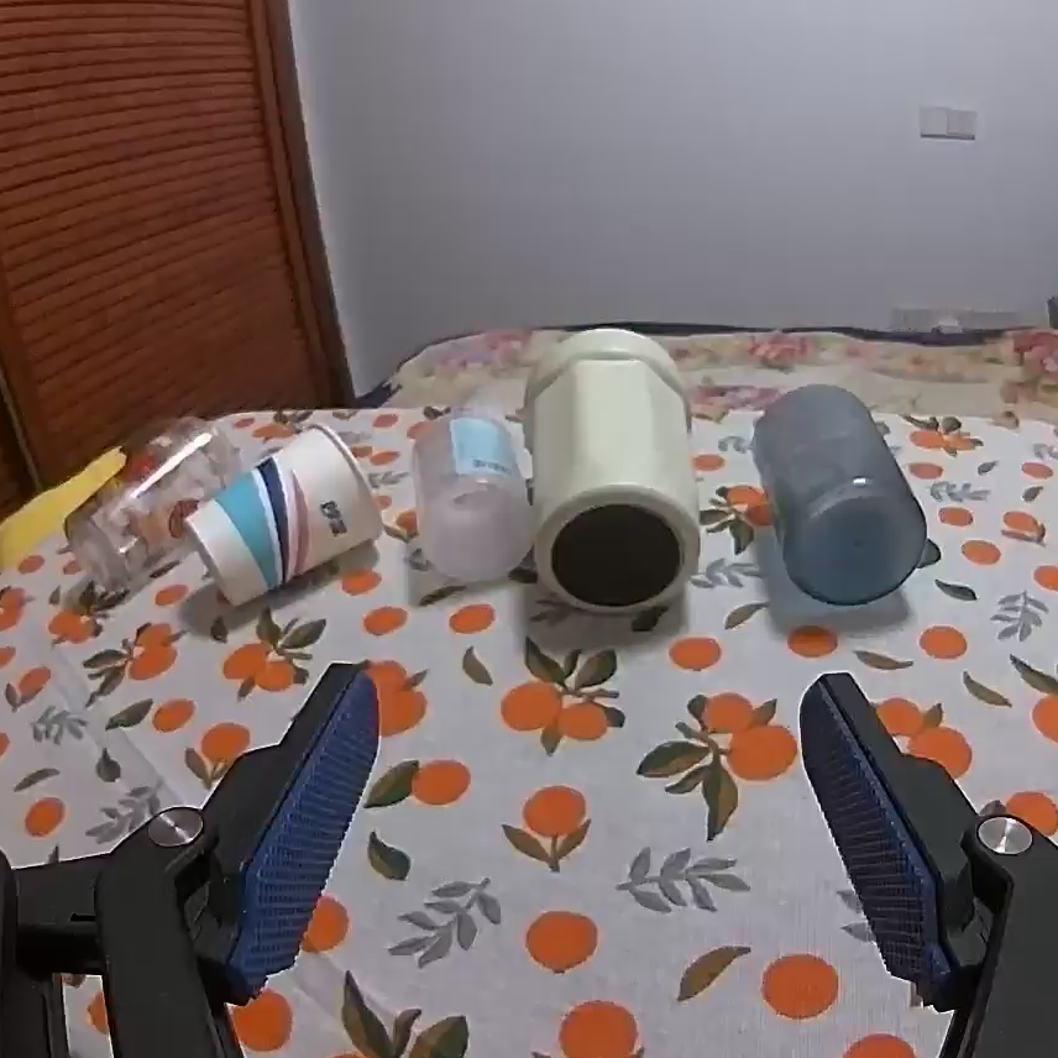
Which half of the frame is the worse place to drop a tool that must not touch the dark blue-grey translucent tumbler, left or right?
Right.
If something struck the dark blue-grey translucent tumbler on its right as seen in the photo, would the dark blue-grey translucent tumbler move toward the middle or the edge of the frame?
The middle.
